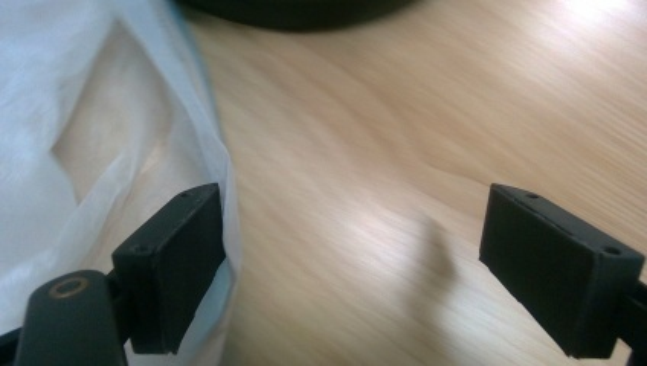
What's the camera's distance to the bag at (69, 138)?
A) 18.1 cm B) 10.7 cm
B) 10.7 cm
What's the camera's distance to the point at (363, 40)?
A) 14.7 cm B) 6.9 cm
A) 14.7 cm
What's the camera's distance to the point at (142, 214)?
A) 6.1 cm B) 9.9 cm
B) 9.9 cm
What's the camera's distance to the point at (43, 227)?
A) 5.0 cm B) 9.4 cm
B) 9.4 cm
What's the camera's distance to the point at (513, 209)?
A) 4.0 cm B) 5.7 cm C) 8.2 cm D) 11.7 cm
C) 8.2 cm
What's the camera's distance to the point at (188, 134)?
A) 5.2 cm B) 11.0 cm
B) 11.0 cm
